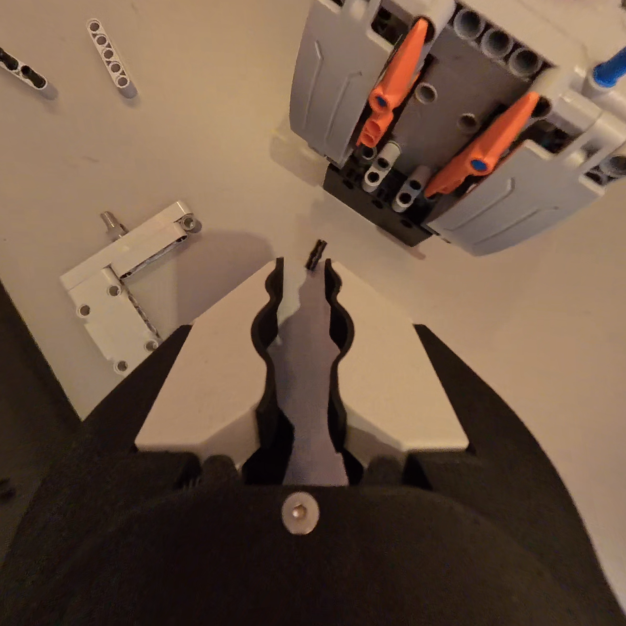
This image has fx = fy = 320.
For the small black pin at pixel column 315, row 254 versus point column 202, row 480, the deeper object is the small black pin at pixel column 315, row 254.
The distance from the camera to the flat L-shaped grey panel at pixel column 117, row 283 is 6.0 inches.
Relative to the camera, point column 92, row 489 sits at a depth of 2.2 inches.
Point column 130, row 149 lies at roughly 6.2 inches from the camera.
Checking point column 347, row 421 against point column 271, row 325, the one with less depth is point column 347, row 421.
